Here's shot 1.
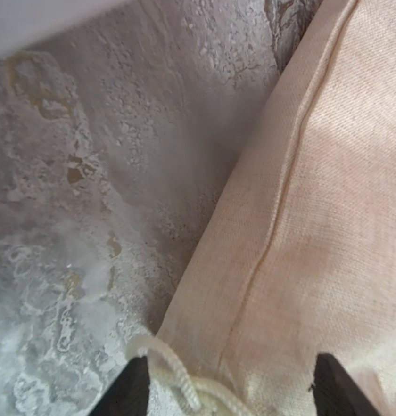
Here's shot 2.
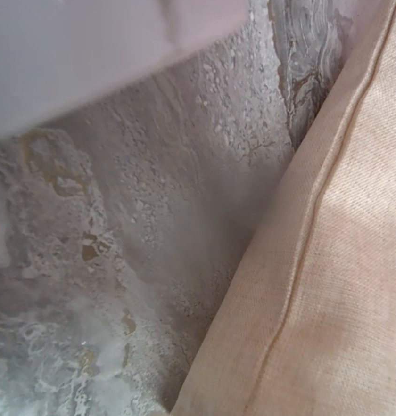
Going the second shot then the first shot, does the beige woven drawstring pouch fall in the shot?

No

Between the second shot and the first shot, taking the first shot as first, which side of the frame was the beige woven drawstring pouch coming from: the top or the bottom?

The top

